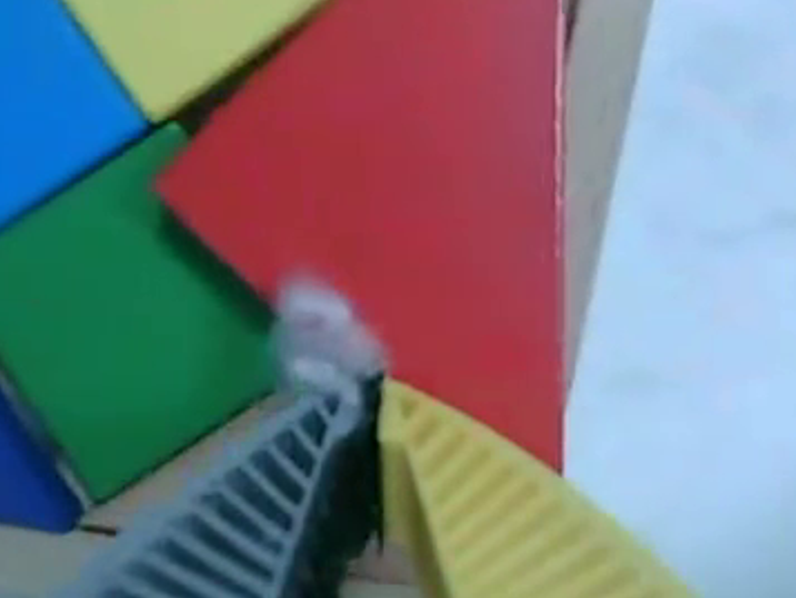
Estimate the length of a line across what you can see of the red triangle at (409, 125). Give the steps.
Real size ≈ 4.2 cm
Opposite edges: (204, 124), (560, 126)
Size in pixels = √((560 - 204)² + (126 - 124)²) = 356 px
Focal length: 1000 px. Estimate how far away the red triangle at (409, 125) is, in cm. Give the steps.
Depth = focal length × real size / size in pixels = 1000 × 4.2 / 356 = 11.8 cm
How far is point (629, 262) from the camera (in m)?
0.14
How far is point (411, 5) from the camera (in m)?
0.12
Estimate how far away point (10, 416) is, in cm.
12.7
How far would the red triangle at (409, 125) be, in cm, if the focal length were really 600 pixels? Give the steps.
Depth = focal length × real size / size in pixels = 600 × 4.2 / 356 = 7.1 cm
